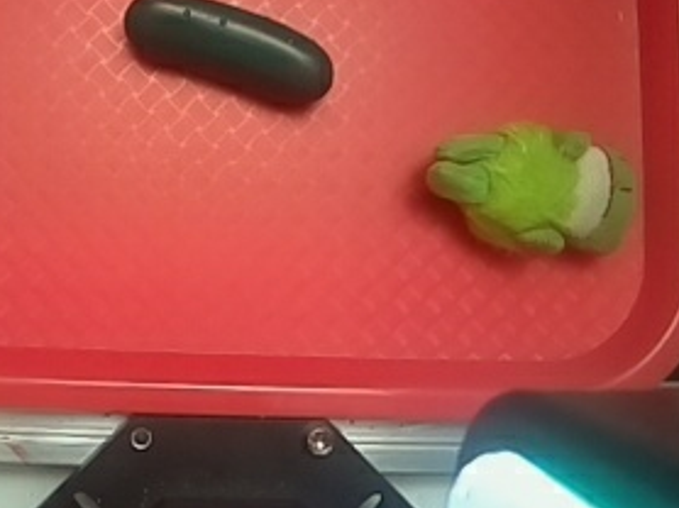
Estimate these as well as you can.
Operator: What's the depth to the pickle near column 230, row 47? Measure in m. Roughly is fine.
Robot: 0.28 m
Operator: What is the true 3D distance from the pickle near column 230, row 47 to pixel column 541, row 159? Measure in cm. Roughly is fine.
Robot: 11 cm
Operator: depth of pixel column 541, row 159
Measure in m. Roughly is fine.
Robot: 0.29 m
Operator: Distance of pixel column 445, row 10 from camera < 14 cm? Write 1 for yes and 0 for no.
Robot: 0
